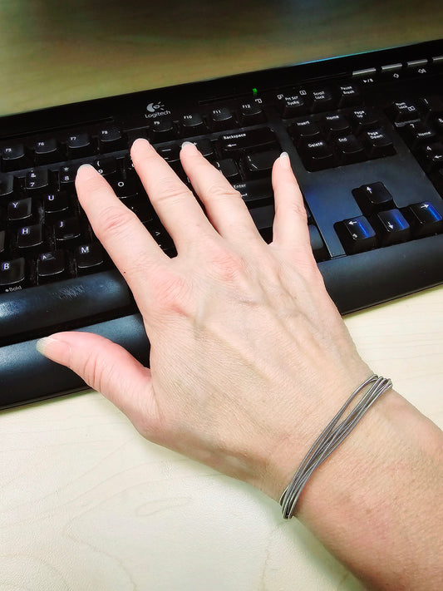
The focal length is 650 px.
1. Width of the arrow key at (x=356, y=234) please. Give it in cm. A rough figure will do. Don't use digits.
Two centimetres.
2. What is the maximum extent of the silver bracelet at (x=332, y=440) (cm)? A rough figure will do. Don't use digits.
Seven centimetres.
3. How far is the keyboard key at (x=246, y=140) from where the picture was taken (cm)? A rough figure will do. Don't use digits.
Thirty-five centimetres.
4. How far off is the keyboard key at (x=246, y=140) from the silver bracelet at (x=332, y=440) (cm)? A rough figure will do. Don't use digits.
Seventeen centimetres.
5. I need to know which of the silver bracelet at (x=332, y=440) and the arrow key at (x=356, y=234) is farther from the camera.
The arrow key.
